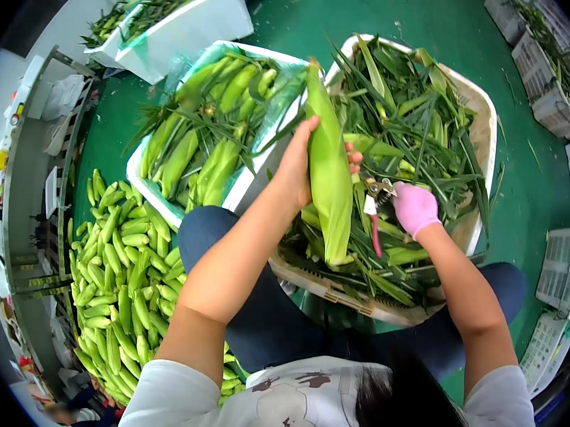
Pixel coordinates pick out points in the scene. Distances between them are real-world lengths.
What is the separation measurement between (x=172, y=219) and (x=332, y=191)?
47.4cm

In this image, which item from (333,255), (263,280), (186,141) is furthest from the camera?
(186,141)

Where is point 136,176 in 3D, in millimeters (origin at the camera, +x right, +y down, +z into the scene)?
(-511, -122, 616)

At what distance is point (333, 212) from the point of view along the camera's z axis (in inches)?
11.07

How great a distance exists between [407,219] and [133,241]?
3.453ft

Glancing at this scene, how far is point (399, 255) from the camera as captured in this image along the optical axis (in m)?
0.438

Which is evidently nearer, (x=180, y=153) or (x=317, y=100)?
(x=317, y=100)

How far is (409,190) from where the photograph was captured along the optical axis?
1.224ft

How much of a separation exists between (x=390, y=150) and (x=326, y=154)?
28.6 centimetres

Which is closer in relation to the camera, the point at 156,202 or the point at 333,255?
the point at 333,255

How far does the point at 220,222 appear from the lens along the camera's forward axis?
1.148 ft

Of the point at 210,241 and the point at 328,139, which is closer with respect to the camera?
the point at 328,139

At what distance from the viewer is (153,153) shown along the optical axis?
61.5 cm

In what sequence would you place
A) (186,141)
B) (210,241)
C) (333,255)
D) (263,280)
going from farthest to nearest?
(186,141), (263,280), (210,241), (333,255)

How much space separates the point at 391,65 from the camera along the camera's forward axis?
0.424m

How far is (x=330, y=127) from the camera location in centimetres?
29.0

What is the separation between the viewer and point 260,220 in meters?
0.289

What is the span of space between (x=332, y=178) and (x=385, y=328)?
40.1cm

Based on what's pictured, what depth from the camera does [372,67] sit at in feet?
1.445

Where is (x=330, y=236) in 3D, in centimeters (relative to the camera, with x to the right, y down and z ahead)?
(6.0, 3.0, 28.4)

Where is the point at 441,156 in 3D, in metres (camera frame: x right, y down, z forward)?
(0.406, -0.149, 0.451)

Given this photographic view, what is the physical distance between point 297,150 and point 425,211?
0.846 ft

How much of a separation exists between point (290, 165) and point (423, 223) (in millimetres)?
258
